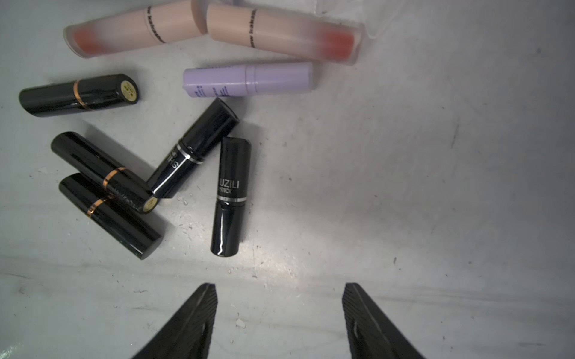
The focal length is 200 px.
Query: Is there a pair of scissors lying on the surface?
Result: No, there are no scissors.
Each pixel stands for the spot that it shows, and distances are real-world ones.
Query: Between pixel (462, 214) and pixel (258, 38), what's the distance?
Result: 16.9 cm
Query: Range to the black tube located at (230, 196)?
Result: 13.3 cm
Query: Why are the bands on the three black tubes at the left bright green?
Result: They aren't green; they're copper-gold.
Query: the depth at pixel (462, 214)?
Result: 13.3 cm
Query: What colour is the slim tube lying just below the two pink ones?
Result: Light purple.
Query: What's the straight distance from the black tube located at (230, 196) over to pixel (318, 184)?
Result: 6.1 cm
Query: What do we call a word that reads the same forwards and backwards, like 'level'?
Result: It is called a palindrome.
